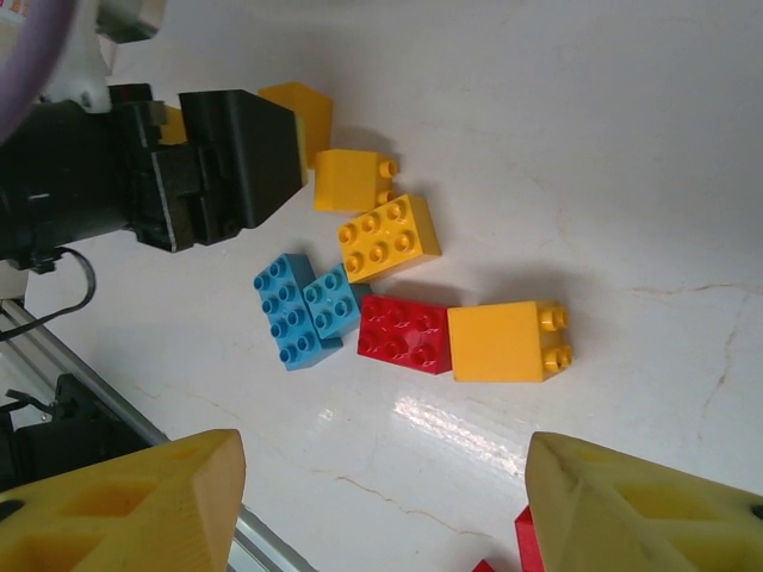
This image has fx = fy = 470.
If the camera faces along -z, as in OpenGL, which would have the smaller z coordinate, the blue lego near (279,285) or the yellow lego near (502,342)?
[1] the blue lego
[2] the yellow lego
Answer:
1
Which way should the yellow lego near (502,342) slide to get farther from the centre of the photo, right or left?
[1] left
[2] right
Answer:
2
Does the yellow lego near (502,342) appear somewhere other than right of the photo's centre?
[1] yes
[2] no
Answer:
2
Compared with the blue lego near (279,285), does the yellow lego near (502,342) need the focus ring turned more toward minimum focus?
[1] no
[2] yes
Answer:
2
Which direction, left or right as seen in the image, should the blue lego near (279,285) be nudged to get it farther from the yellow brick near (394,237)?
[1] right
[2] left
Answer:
2
